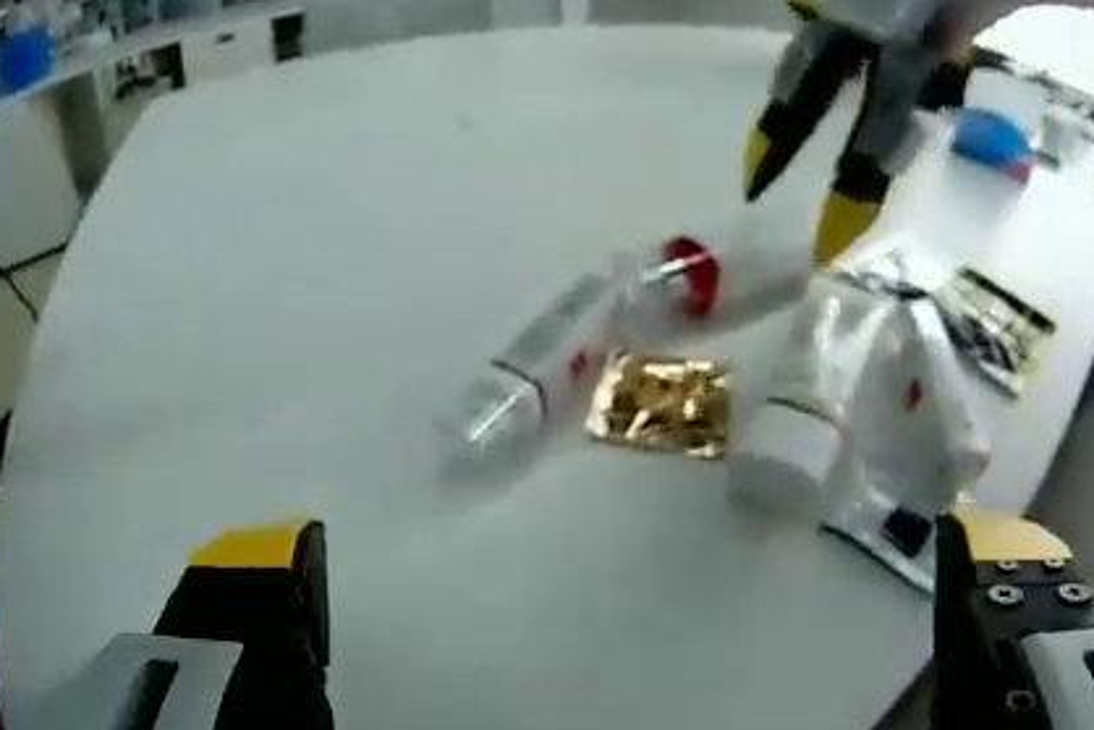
Q1. What gripper opening do I need for the gold wrapper at (x=658, y=401)? (in millimeters) No need to be exact. Tell me briefly.
A1. Best guess: 64 millimeters.

Q2. Let me know the depth of the gold wrapper at (x=658, y=401). (in millimeters) No need to be exact. Tell me briefly.
A2. 258 millimeters.

